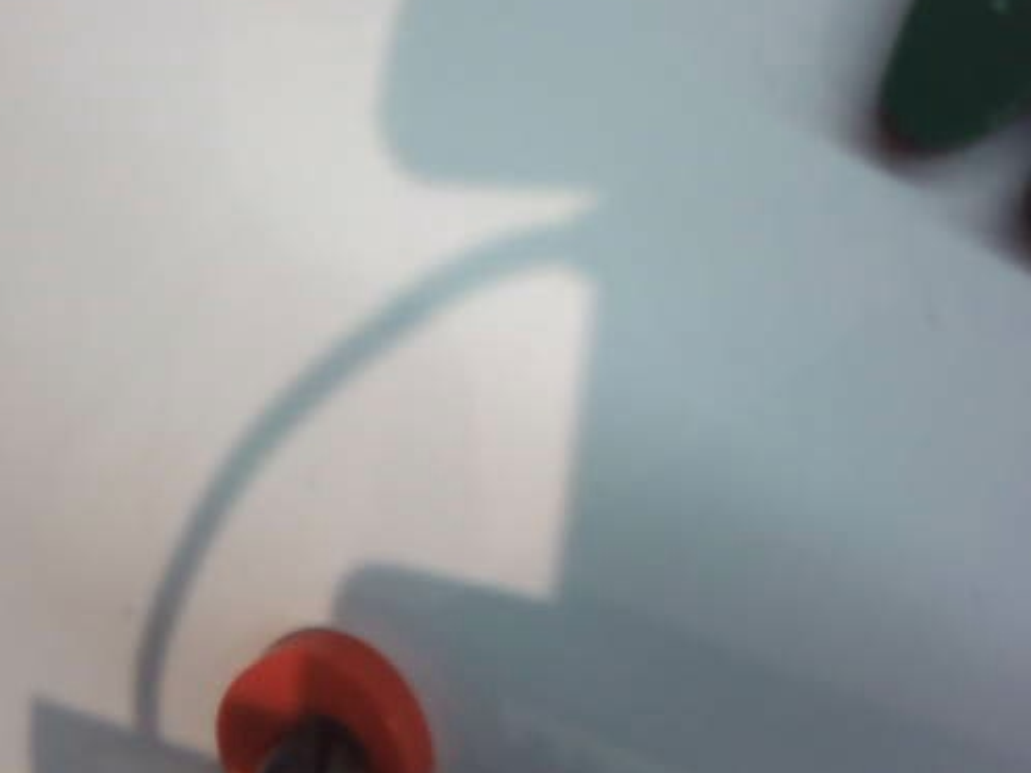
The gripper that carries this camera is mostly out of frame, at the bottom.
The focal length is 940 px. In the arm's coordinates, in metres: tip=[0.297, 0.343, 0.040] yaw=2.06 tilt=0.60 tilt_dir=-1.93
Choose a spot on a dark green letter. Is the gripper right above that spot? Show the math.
Dark green letter: pixel (979, 28)
Going straight down, the gripper lands at: (344, 726)
Error right in the image ≈ 0.053 m
Error up in the image ≈ 0.065 m
Image right, in the arm's axes = (cos(yaw), sin(yaw)) = (cos(2.06), sin(2.06)) = (-0.470, 0.883)
Image up, in the arm's axes = (-sin(yaw), cos(yaw)) = (-0.883, -0.470)
Move = error right * image right + error up * image up = 0.053 * (-0.470, 0.883) + 0.065 * (-0.883, -0.470) = (-0.082, 0.016) m
Target = tip + move = (0.297, 0.343) + (-0.082, 0.016) = (0.215, 0.359) m
Length of the move = sqrt((-0.082)^2 + 0.016^2) = 0.084 m
Lined up (within 0.02 m)? 0.084 >= 0.02, so no
